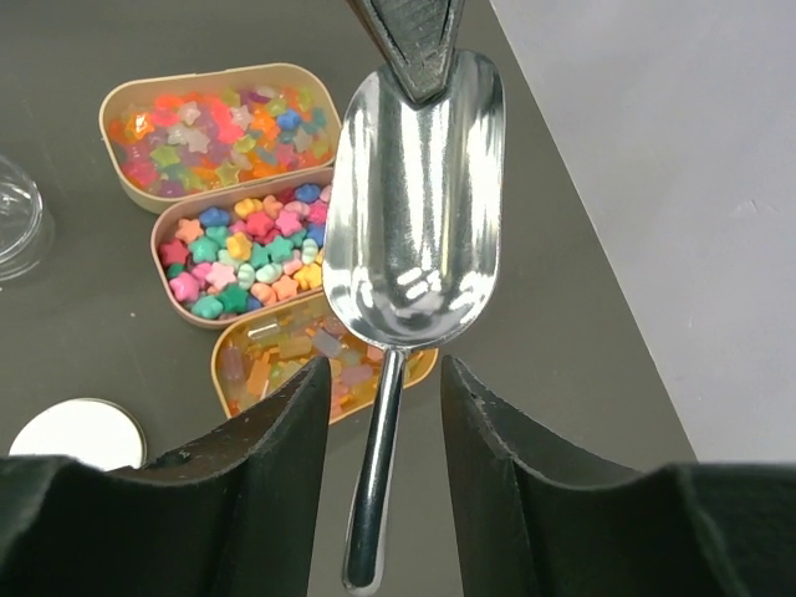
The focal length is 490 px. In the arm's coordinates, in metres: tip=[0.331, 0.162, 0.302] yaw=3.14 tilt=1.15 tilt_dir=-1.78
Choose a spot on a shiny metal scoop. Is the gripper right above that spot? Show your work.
Shiny metal scoop: at (413, 224)
Spot straight below the gripper: (385, 368)
Offset right in the image ≈ 0.007 m
Offset up in the image ≈ 0.047 m
Image right, in the arm's axes = (cos(yaw), sin(yaw)) = (cos(3.14), sin(3.14)) = (-1.000, 0.002)
Image up, in the arm's axes = (-sin(yaw), cos(yaw)) = (-0.002, -1.000)
Move = offset right × image right + offset up × image up = 0.007 × (-1.000, 0.002) + 0.047 × (-0.002, -1.000) = (-0.007, -0.047) m
New position = tip + move = (0.331, 0.162) + (-0.007, -0.047) = (0.324, 0.115) m
Distance to move = √((-0.007)² + (-0.047)²) = 0.048 m
Lined up (within 0.02 m)? 0.048 ≥ 0.02, so no
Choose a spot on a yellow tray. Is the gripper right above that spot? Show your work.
Yellow tray: at (300, 317)
Spot straight below the gripper: (385, 368)
Offset right in the image ≈ 0.039 m (measured in the arm's xy plane; from this camera angle, the point appears left of the landing spot)
Offset up in the image ≈ 0.069 m
Image right, in the arm's axes = (cos(yaw), sin(yaw)) = (cos(3.14), sin(3.14)) = (-1.000, 0.002)
Image up, in the arm's axes = (-sin(yaw), cos(yaw)) = (-0.002, -1.000)
Move = offset right × image right + offset up × image up = 0.039 × (-1.000, 0.002) + 0.069 × (-0.002, -1.000) = (-0.039, -0.069) m
New position = tip + move = (0.331, 0.162) + (-0.039, -0.069) = (0.292, 0.093) m
Distance to move = √((-0.039)² + (-0.069)²) = 0.079 m
Lined up (within 0.02 m)? 0.079 ≥ 0.02, so no
